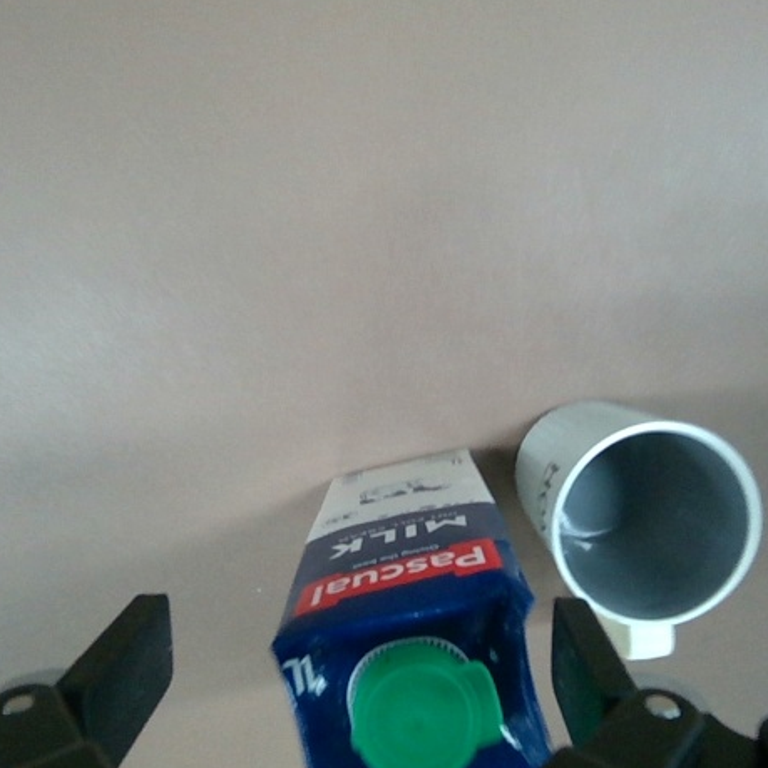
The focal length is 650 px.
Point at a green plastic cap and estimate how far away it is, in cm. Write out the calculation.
Position in the image: (424, 705)
Endpoints: (350, 711), (501, 711)
Span in the image = 501 − 350 = 151 px
Real span ≈ 3.5 cm
Depth = focal length × real span / span in the image = 650 × 3.5 / 151 = 15.1 cm
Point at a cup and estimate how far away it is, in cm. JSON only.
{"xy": [640, 501], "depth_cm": 34.2}
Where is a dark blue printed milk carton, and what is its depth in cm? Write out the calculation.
Position in the image: (399, 646)
Endpoints: (275, 641), (526, 613)
Span in the image = √((526 − 275)² + (641 − 613)²) = 253 px
Real span ≈ 6.2 cm
Depth = focal length × real span / span in the image = 650 × 6.2 / 253 = 15.9 cm
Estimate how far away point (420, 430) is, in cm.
34.6
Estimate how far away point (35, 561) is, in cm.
35.2
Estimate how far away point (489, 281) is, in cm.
33.8
